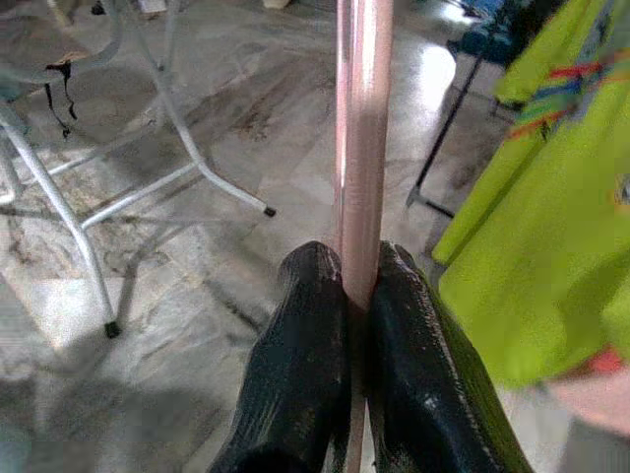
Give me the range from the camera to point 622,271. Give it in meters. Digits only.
0.481
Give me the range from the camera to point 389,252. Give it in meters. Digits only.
0.081
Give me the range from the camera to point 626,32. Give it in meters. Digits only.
0.462
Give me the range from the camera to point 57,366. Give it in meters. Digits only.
0.792
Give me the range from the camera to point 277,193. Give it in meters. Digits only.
1.122
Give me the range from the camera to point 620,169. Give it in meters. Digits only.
0.472
